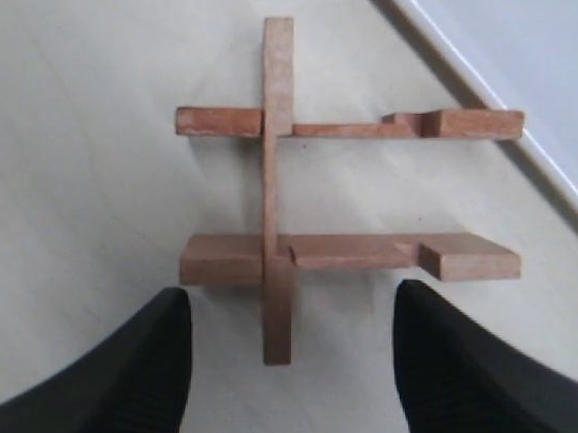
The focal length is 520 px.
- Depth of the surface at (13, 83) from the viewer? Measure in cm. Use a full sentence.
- Measured from the camera, the surface at (13, 83) is 12.3 cm away.
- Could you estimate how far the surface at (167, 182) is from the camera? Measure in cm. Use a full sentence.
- In camera coordinates, the surface at (167, 182) has a depth of 13.0 cm.
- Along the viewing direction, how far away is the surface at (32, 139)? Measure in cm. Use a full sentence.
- The surface at (32, 139) lies at roughly 12.5 cm from the camera.
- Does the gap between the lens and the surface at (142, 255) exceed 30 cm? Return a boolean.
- False
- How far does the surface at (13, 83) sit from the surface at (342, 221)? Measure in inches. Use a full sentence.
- Measured point to point, the surface at (342, 221) and the surface at (13, 83) are 3.5 in apart.
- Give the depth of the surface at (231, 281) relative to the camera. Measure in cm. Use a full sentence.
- The surface at (231, 281) has a depth from the camera of 11.2 cm.
